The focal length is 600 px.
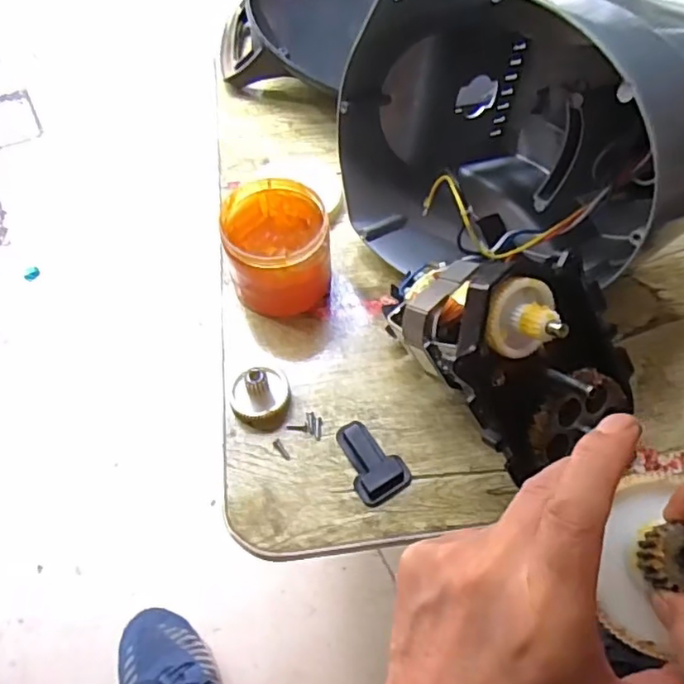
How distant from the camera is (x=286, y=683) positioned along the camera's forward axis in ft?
2.41

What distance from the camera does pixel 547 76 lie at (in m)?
0.53

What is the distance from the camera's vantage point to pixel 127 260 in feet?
3.67

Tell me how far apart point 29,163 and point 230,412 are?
3.566ft

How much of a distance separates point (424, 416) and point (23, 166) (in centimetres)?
117.1

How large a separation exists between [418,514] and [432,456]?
43 millimetres

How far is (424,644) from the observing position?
244mm

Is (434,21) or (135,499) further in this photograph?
(135,499)

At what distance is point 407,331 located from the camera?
0.41 meters

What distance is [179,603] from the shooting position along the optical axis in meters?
0.81

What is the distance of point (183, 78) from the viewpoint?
140.3 cm

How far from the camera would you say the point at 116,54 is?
1.46 m

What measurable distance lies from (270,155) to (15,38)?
54.34 inches

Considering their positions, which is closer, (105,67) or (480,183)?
(480,183)

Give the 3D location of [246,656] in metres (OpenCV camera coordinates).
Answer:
(-0.120, 0.397, 0.764)

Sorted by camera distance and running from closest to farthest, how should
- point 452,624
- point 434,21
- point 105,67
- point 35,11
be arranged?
point 452,624 < point 434,21 < point 105,67 < point 35,11

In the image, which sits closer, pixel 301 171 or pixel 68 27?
pixel 301 171

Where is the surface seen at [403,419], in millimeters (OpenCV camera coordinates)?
(46, 58, 450)

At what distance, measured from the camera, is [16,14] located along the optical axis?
1663 millimetres

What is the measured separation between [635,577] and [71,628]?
2.490 ft

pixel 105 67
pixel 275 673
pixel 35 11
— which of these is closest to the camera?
pixel 275 673

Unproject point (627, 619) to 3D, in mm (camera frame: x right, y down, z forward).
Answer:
(125, 122, 263)

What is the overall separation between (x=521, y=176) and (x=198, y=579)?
0.67 metres
